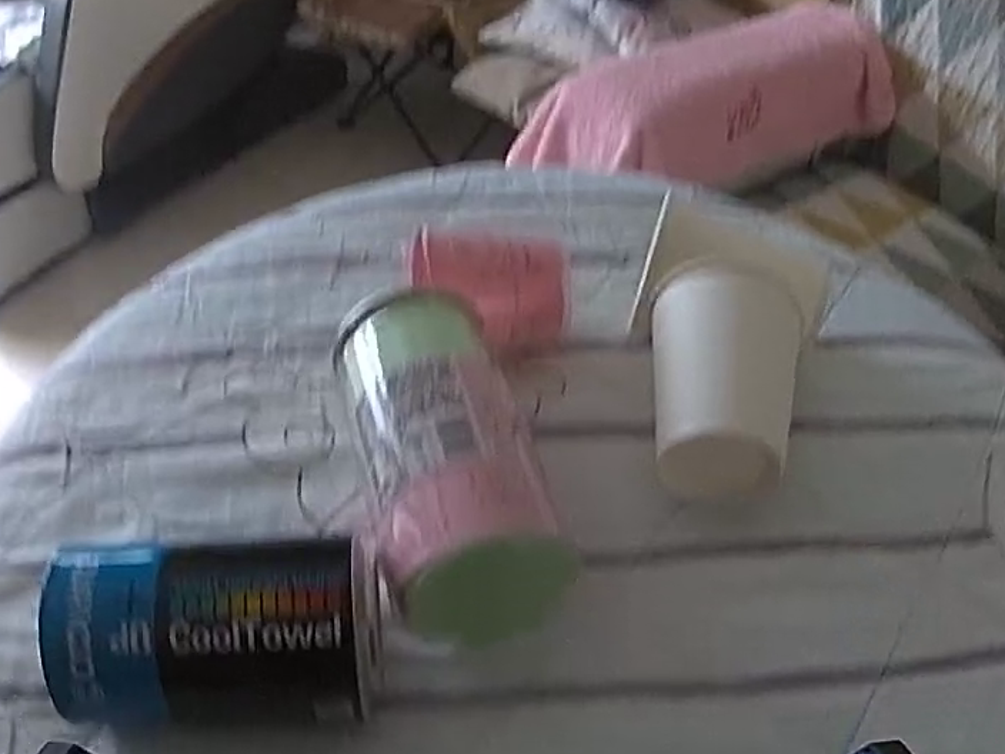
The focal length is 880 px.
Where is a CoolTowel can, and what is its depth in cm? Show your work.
Pixel: (229, 629)
Endpoints: (206, 546), (211, 723)
Span in the image = sqrt((211 - 206)**2 + (723 - 546)**2) = 177 px
True span ~ 5.8 cm
Distance = focal length * true span / span in the image = 880 * 5.8 / 177 = 28.8 cm
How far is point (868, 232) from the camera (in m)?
1.079
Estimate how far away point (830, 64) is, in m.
1.058
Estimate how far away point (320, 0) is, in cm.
167.3
